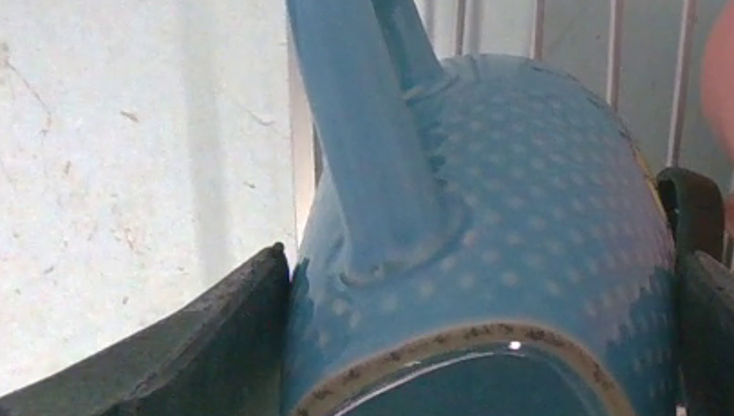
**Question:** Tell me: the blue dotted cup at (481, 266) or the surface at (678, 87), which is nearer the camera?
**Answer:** The blue dotted cup at (481, 266)

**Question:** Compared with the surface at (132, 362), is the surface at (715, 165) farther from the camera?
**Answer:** Yes

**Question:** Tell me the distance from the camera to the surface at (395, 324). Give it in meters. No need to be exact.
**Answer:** About 0.11 m

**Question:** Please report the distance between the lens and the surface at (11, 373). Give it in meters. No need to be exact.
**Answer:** About 0.39 m

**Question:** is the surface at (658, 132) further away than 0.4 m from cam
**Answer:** No

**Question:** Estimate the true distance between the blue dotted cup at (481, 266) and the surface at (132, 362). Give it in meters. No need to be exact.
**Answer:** About 0.05 m

